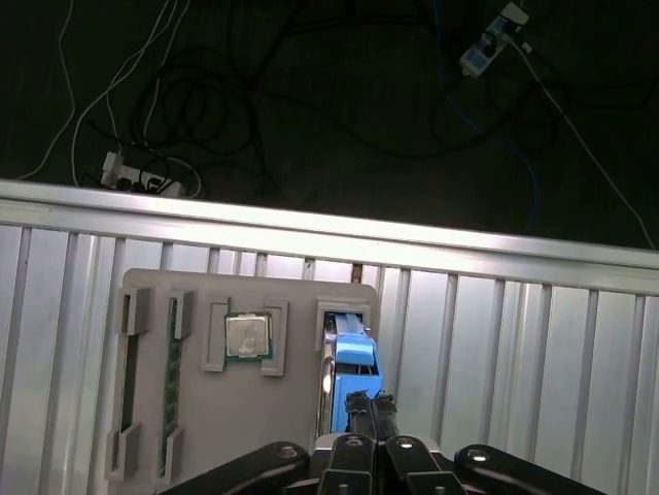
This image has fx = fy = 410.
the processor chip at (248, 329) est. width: 4 cm
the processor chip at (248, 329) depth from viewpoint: 32 cm
